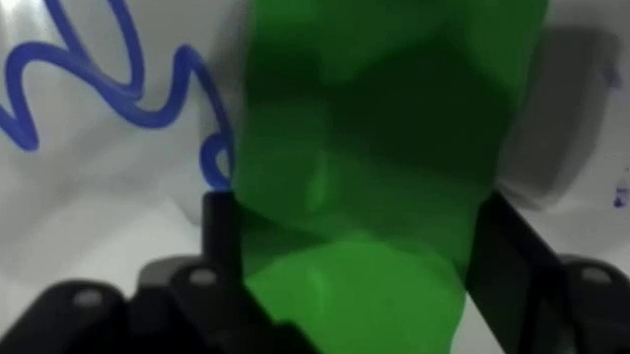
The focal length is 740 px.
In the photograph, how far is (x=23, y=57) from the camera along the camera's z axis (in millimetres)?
159

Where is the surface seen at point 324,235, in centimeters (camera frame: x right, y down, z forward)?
(0.2, 1.2, 16.1)

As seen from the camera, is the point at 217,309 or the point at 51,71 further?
the point at 51,71

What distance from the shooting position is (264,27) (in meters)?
0.142

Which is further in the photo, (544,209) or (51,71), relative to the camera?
(544,209)

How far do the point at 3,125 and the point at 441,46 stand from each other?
9.9 cm

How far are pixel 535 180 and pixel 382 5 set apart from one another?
63mm

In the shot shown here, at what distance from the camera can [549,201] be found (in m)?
0.183

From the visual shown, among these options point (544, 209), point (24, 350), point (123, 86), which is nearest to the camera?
point (24, 350)

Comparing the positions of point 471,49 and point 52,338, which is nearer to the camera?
point 52,338

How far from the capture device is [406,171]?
0.156m

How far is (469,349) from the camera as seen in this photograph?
0.200 metres

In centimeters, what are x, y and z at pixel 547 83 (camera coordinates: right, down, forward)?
(5.0, -2.1, 17.1)

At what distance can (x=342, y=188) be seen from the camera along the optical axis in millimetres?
156

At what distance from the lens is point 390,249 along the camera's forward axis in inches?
6.41

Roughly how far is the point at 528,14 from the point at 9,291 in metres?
0.138

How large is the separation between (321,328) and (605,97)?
0.080 meters

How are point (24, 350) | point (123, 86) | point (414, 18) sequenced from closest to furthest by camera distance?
point (24, 350), point (414, 18), point (123, 86)

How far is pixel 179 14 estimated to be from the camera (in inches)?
6.21

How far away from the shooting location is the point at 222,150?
17.2 centimetres

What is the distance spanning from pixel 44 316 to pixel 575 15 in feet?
0.404

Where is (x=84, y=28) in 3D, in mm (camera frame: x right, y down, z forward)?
(-50, -33, 157)

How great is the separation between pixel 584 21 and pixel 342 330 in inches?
3.31
